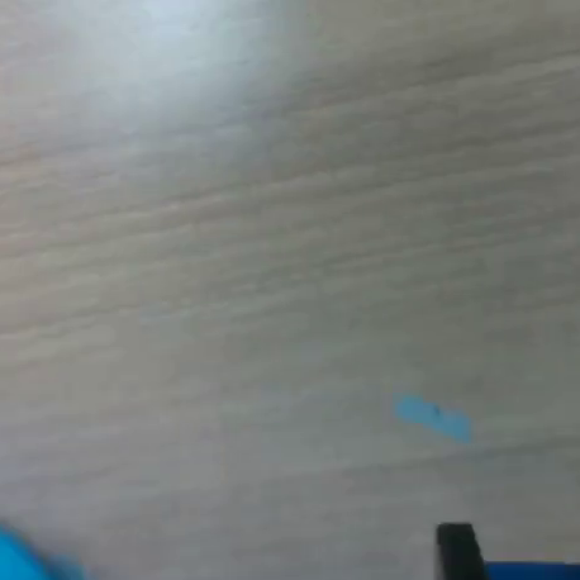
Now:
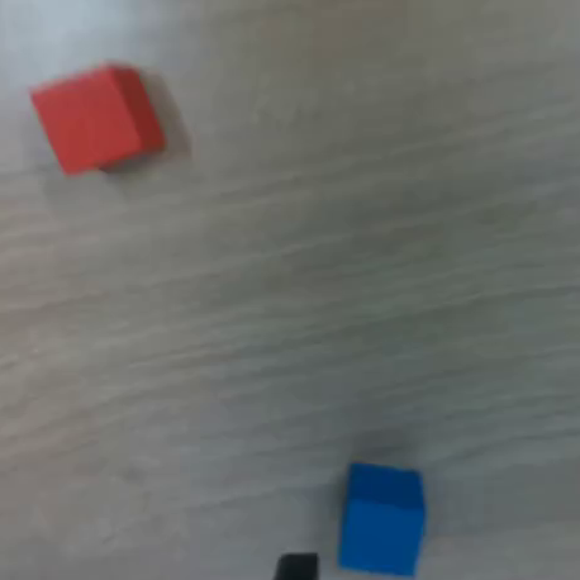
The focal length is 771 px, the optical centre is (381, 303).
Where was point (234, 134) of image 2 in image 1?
out of view
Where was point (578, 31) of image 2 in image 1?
out of view
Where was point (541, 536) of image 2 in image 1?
out of view
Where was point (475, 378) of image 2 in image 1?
out of view
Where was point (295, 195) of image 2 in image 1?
out of view
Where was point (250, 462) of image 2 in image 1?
out of view
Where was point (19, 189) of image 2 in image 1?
out of view
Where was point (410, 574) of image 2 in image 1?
out of view
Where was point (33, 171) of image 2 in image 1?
out of view
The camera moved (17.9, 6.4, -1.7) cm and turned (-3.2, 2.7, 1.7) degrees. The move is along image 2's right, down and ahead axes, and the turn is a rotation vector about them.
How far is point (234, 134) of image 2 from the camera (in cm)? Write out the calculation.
In image 1: out of view, so can't triangulate
Depth ≈ 24.7 cm
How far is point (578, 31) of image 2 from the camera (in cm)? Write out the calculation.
In image 1: out of view, so can't triangulate
Depth ≈ 24.2 cm
